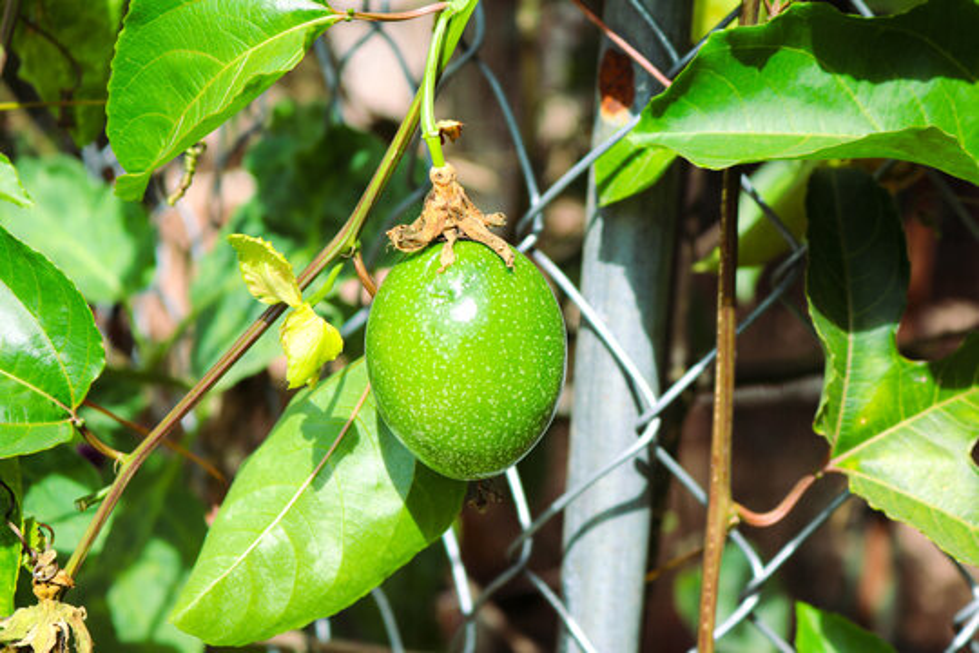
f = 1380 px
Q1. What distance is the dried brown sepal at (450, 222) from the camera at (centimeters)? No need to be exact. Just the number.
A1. 37

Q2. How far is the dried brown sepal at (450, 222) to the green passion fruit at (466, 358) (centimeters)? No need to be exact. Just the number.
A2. 4

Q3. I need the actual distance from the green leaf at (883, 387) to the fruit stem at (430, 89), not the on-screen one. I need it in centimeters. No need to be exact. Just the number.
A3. 17

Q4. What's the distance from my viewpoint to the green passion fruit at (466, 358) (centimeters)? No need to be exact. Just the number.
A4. 36

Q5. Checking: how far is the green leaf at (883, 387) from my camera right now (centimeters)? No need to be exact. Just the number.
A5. 42

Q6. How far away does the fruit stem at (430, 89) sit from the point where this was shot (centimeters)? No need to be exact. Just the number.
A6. 36

